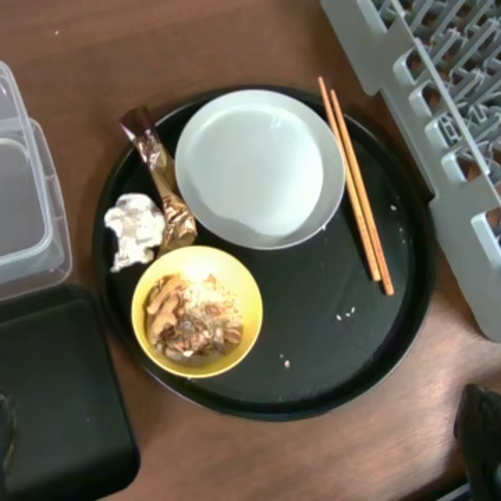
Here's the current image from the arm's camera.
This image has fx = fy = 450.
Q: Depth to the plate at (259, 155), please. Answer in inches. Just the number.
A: 20
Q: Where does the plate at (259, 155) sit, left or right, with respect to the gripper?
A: right
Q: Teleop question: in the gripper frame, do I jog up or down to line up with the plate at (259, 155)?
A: down
